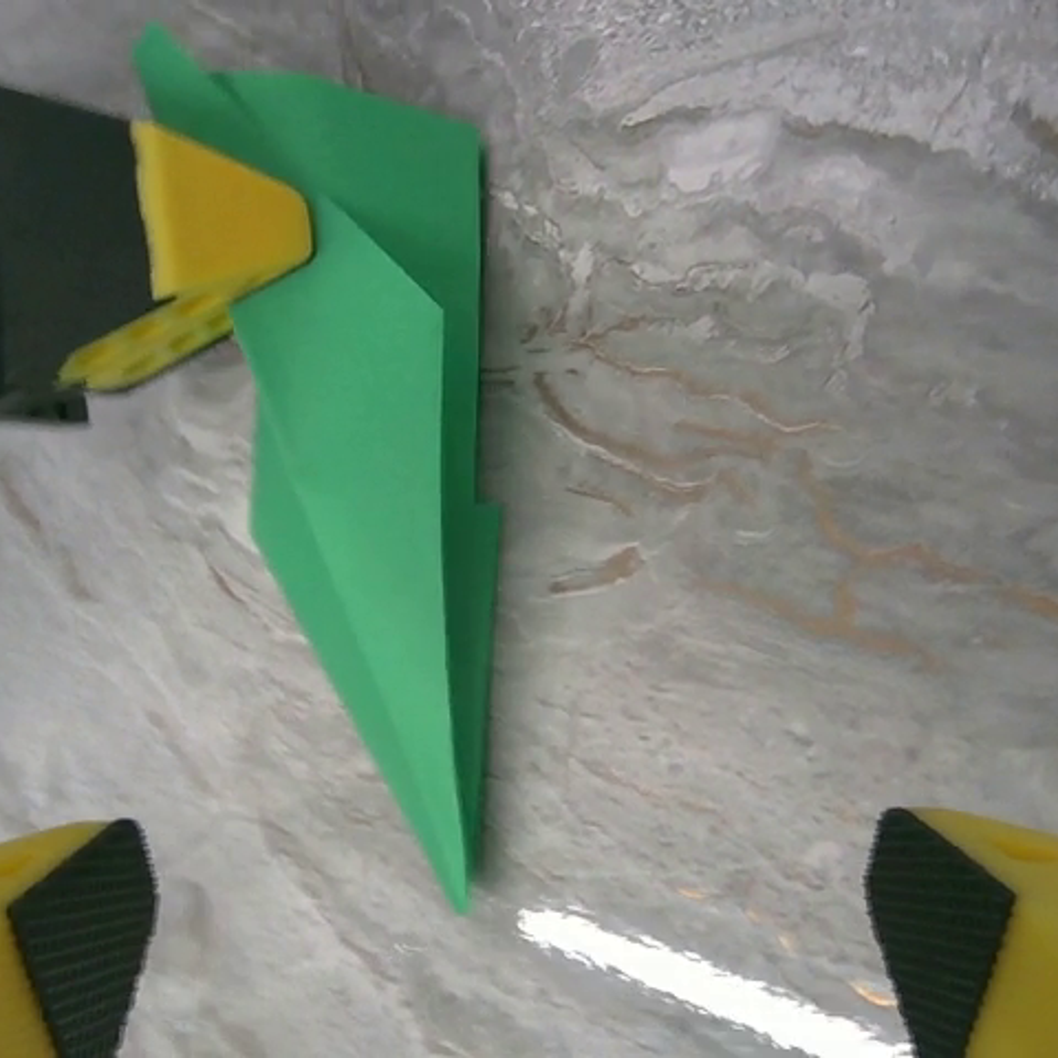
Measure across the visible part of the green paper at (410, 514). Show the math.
True span ≈ 17.6 cm
Edge pixels: (301, 76), (482, 799)
Apparent span = √((482 - 301)² + (799 - 76)²) = 745 px
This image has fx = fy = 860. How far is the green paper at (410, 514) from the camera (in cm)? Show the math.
Distance from the camera = focal length · true span / apparent span = 860 · 17.6 / 745 = 20.3 cm
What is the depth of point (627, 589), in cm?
18.3
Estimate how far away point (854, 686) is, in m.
0.152
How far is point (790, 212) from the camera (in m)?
0.169
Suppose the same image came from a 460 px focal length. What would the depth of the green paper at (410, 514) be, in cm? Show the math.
Distance from the camera = focal length · true span / apparent span = 460 · 17.6 / 745 = 10.9 cm
